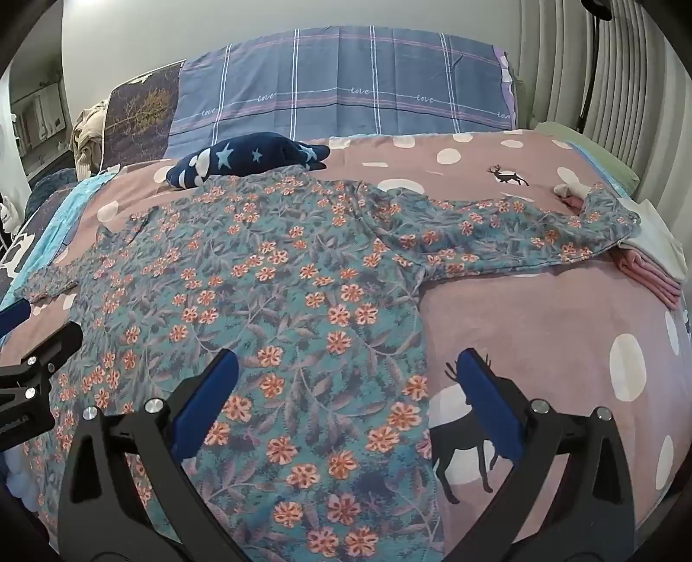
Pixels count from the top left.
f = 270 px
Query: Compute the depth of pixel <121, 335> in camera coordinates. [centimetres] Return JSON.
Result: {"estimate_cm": 17.6}
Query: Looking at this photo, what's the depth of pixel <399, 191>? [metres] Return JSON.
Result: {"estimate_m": 0.307}
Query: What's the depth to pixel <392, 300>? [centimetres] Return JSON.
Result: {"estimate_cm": 20.2}
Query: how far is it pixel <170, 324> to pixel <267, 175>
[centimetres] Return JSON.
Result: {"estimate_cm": 30.5}
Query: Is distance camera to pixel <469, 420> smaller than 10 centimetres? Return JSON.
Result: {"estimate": false}
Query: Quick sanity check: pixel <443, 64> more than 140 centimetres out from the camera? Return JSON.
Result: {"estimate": false}
